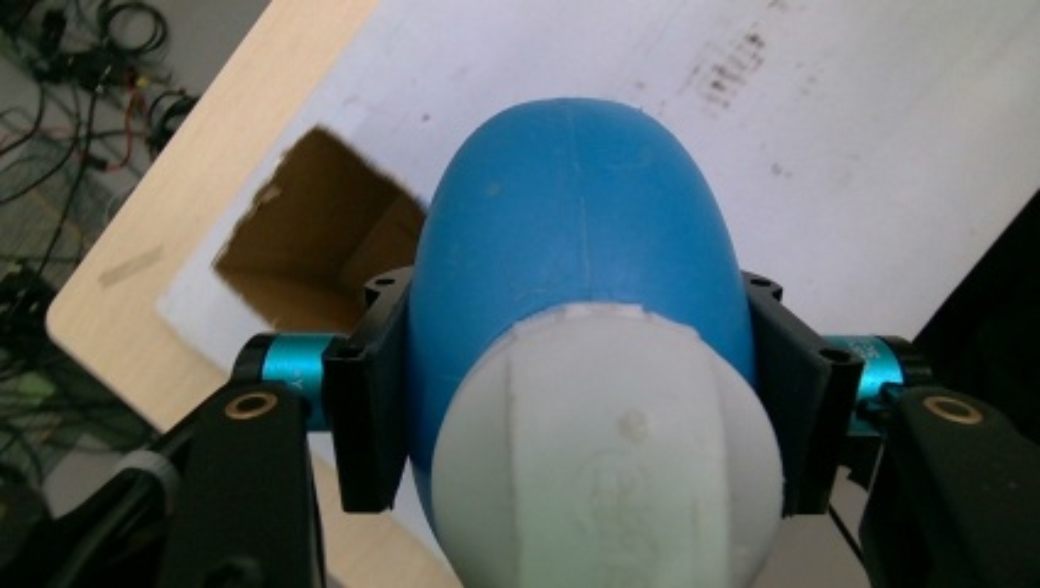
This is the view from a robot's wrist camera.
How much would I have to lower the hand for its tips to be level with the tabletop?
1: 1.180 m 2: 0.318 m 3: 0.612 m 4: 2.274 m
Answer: 2: 0.318 m
